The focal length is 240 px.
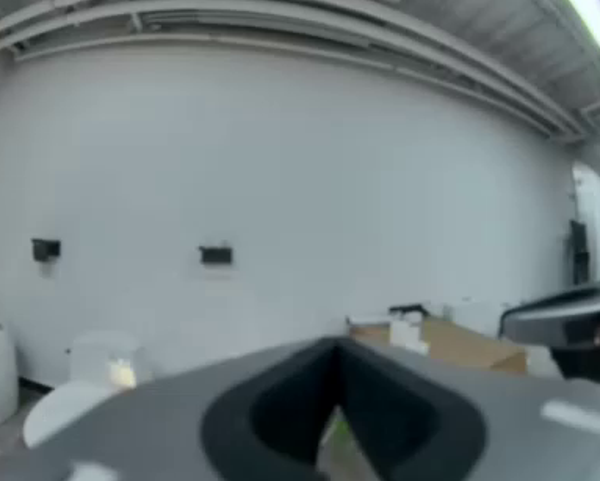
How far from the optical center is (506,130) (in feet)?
5.929

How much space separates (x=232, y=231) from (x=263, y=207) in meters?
0.230

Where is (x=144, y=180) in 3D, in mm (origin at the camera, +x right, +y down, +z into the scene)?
(-939, -339, 1288)

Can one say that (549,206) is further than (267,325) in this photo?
Yes

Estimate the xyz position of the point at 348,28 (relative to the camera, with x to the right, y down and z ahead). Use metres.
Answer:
(0.279, -1.407, 1.192)

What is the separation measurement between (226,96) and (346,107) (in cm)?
83.2

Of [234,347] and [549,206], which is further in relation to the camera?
[549,206]

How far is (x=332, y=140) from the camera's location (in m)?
1.479

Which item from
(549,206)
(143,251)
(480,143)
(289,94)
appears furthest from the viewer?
(549,206)

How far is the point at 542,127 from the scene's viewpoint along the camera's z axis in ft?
5.682

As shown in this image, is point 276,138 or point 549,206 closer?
point 276,138

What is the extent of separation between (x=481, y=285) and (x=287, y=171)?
6.162 ft

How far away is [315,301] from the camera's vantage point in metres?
1.447

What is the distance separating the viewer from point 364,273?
1.500 metres

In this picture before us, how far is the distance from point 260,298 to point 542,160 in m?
3.571

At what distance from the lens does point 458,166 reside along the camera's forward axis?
5.439ft

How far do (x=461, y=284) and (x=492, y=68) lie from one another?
1828 mm

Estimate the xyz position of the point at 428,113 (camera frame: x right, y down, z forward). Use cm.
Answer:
(105.7, -106.7, 161.9)

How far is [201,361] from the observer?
4.360 feet

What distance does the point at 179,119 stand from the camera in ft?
4.326

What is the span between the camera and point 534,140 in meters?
1.917

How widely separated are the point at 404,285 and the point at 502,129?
2.071 m

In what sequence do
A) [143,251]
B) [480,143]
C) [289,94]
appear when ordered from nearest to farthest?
[143,251]
[289,94]
[480,143]
